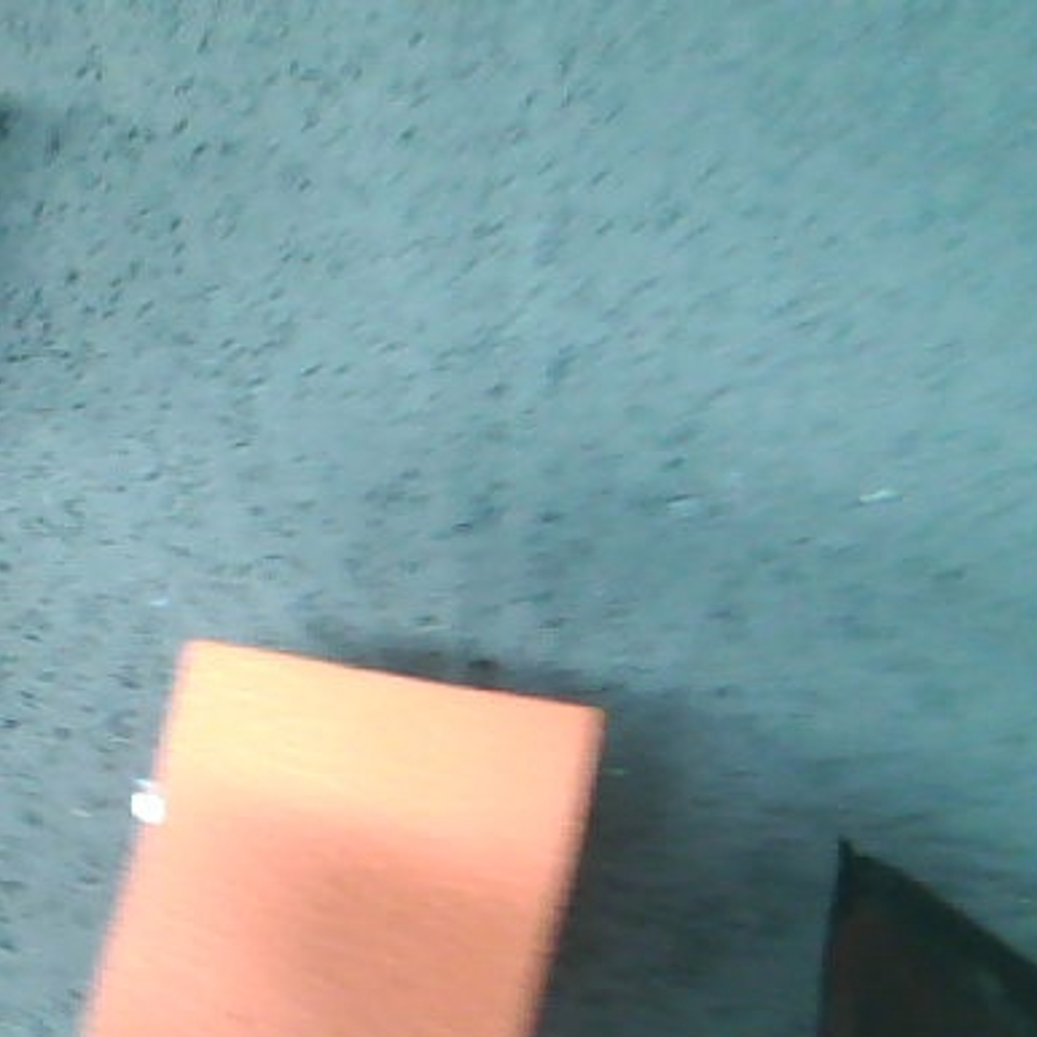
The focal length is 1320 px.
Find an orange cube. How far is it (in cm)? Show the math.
Pixel: (337, 925)
Endpoints: (139, 840), (557, 929)
Span in the image = sqrt((557 - 139)**2 + (929 - 840)**2) = 427 px
True span ~ 5.8 cm
Distance = focal length * true span / span in the image = 1320 * 5.8 / 427 = 17.9 cm
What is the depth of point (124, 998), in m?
0.178
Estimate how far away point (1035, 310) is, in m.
0.260
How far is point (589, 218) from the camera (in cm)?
27.2
